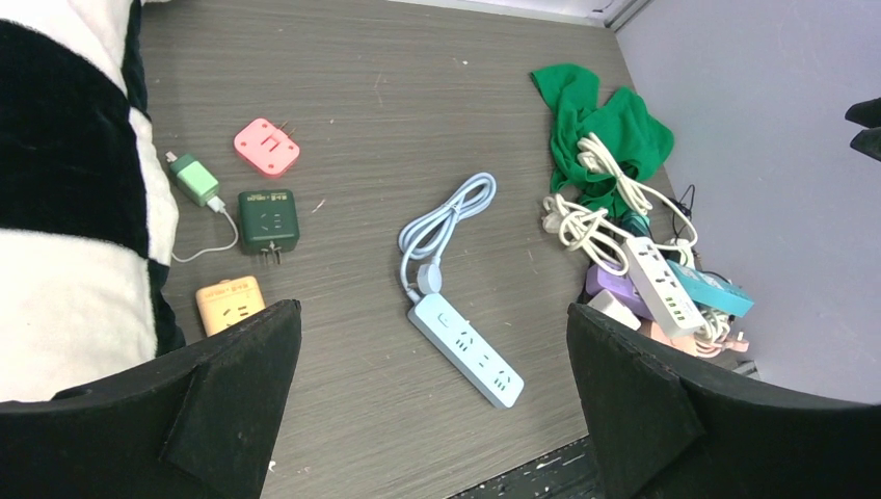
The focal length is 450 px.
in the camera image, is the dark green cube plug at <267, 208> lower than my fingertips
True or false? False.
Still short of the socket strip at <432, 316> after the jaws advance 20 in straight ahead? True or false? False.
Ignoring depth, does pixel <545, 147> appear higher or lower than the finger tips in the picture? Higher.
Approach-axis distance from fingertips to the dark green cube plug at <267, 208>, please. Approximately 25.9 cm.
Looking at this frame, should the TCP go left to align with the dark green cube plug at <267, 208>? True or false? True.
